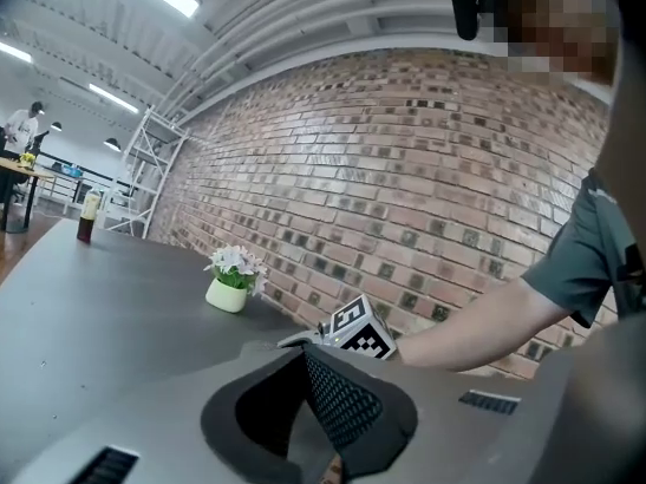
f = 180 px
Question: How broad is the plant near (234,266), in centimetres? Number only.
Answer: 12.2

